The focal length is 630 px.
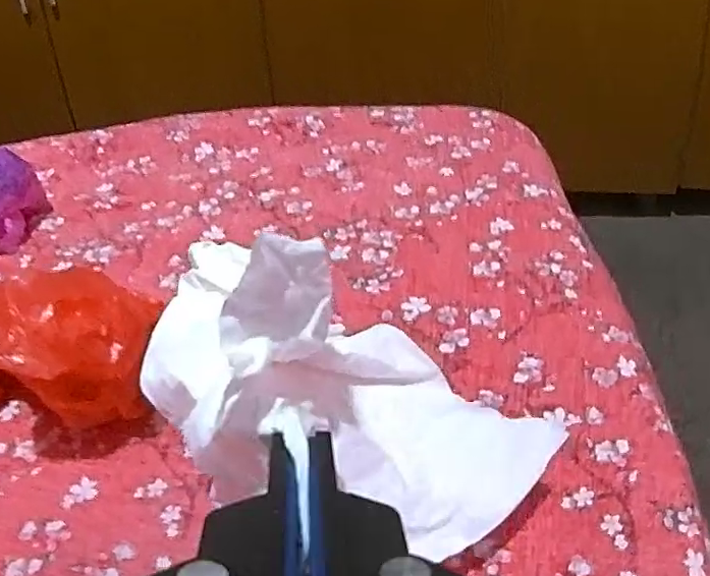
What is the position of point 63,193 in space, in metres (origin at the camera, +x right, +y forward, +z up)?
(-0.169, 0.335, 0.056)

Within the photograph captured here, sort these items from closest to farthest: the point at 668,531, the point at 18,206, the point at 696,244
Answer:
the point at 668,531
the point at 18,206
the point at 696,244

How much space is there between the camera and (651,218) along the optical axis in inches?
46.15

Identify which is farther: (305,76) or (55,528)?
(305,76)

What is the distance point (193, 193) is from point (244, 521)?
25.3 centimetres

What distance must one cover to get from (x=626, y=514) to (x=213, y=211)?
232mm

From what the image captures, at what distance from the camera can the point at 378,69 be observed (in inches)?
39.22

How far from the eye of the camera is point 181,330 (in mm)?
143

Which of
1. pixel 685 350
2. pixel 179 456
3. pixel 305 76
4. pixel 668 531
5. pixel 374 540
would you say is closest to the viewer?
pixel 374 540

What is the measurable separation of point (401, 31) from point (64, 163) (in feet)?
2.39

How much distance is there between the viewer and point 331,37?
0.96 meters

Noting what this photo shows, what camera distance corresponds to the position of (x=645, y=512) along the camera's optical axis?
0.549 ft

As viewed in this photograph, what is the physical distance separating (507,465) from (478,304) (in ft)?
0.32

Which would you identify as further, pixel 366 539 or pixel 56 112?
pixel 56 112

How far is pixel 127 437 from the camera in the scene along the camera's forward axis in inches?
7.86

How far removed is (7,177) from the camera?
28.2 centimetres

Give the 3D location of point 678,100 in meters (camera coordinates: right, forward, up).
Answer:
(0.594, 0.993, 0.340)

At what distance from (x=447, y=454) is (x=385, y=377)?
2.5 cm

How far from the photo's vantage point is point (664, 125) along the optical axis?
103.1 centimetres

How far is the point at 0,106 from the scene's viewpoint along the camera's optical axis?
1.03 meters

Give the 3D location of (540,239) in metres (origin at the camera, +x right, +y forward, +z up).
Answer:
(0.084, 0.275, 0.022)

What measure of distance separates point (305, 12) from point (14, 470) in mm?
901

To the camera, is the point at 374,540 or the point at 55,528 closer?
the point at 374,540
